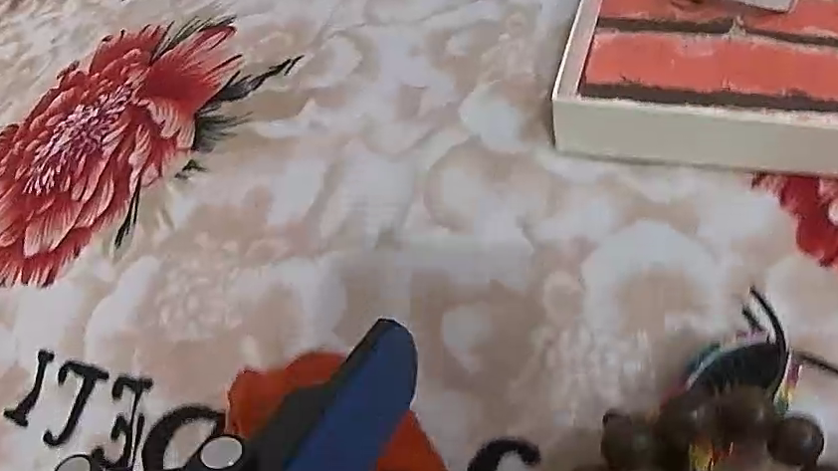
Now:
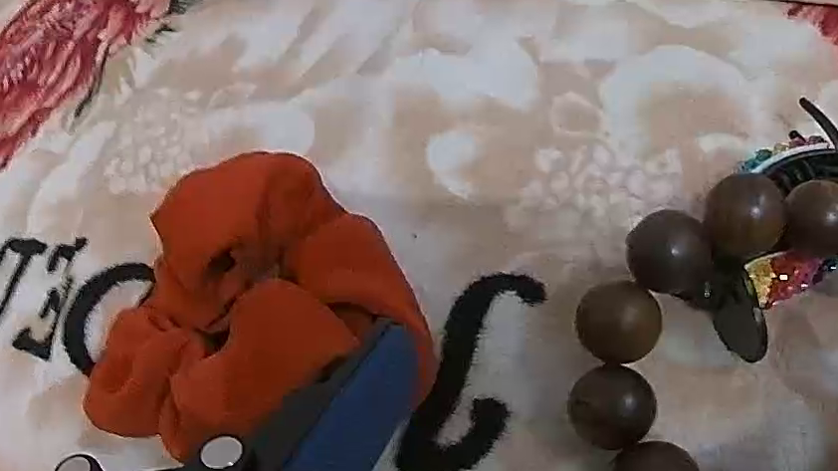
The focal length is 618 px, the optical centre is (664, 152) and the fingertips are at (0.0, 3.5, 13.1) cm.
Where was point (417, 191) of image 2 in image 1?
[436, 366]
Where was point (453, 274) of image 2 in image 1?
[469, 439]
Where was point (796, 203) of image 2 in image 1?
[730, 406]
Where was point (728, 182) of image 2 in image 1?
[675, 397]
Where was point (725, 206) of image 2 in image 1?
[671, 415]
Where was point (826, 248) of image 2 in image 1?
[754, 436]
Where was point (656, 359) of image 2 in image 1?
out of view
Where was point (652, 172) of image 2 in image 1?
[625, 351]
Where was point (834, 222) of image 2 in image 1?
[760, 420]
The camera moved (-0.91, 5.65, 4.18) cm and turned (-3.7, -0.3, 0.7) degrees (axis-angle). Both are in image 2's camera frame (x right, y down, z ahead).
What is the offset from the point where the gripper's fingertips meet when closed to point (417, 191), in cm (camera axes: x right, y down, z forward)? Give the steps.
In image 1: (436, 366)
Lens distortion: too large to triangulate
Depth by eye ~ 18.0 cm
Right of the camera ~ -7.6 cm
Down from the camera ~ 1.2 cm
From the fingertips = (right, down, depth) - fingertips = (-7.6, 1.2, 18.0) - (0.0, 3.5, 13.1) = (-7.6, -2.3, 4.9) cm
Between the fingers? no
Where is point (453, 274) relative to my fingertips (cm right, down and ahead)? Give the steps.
In image 1: (469, 439)
Lens distortion: too large to triangulate
Depth by eye ~ 16.2 cm
Right of the camera ~ -5.9 cm
Down from the camera ~ 3.4 cm
From the fingertips = (right, down, depth) - fingertips = (-5.9, 3.4, 16.2) - (0.0, 3.5, 13.1) = (-5.9, -0.1, 3.1) cm
Between the fingers? no
